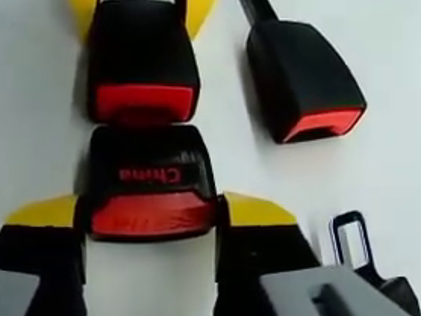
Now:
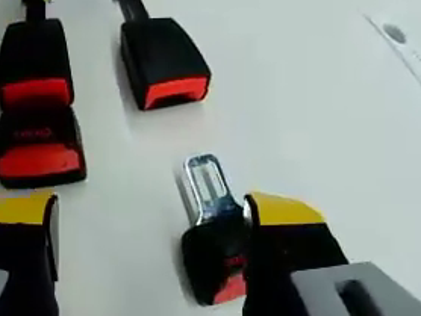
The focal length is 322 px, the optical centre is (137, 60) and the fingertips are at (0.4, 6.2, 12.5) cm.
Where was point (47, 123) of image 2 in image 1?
[173, 161]
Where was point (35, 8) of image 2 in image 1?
out of view
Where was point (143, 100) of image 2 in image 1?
[283, 130]
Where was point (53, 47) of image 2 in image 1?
[173, 41]
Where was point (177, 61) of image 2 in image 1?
[330, 84]
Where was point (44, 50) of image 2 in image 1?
[160, 46]
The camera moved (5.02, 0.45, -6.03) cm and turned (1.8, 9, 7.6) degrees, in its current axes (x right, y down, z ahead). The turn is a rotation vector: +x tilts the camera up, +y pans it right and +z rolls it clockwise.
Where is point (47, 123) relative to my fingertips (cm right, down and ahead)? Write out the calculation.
Same point in image 1: (173, 161)
Lens distortion: small
Corrected for the turn = (173, 161) rotated by (-1.8, -9, -7.6) degrees = (136, 169)
Parallax in x = 136 − 47 = 89 px
Pixels from centre = 136 − 137 = -1 px
Depth = (focal length × move right − pixels from centre × move ahead) ÷ parallax = (322 × 5.02 − (-1) × (-6.03)) ÷ 89 = (1616.44 − 6.03) ÷ 89 = 1610.41 ÷ 89 = 18.1 cm
Right of the camera ≈ -5.3 cm
Down from the camera ≈ 3.7 cm
From the fingertips = (right, down, depth) − fingertips = (-5.3, 3.7, 18.1) − (0.4, 6.2, 12.5) = (-5.7, -2.5, 5.6) cm
Would the fingertips close on that exact spot? no
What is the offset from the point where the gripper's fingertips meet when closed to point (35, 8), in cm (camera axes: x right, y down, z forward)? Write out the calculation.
Same point in image 1: out of view, so can't triangulate
Estimated depth ≈ 28.4 cm
Right of the camera ≈ -9.4 cm
Down from the camera ≈ -4.9 cm
From the fingertips = (right, down, depth) − fingertips = (-9.4, -4.9, 28.4) − (0.4, 6.2, 12.5) = (-9.8, -11.1, 15.9) cm
Would the fingertips close on that exact spot? no
